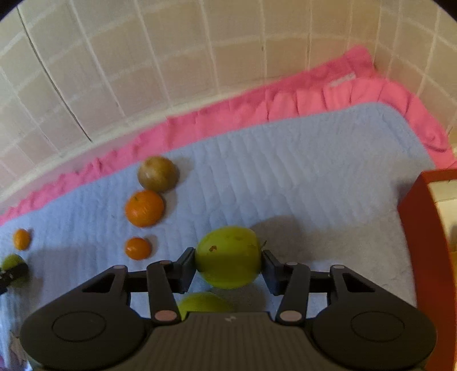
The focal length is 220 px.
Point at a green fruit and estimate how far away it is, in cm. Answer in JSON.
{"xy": [227, 255], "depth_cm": 12.0}
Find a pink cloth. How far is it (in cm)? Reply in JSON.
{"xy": [307, 93], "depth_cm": 27.5}
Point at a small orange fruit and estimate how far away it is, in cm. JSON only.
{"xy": [145, 207], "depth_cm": 20.2}
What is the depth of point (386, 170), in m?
0.215
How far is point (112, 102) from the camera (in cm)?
25.6
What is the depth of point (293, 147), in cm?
24.9
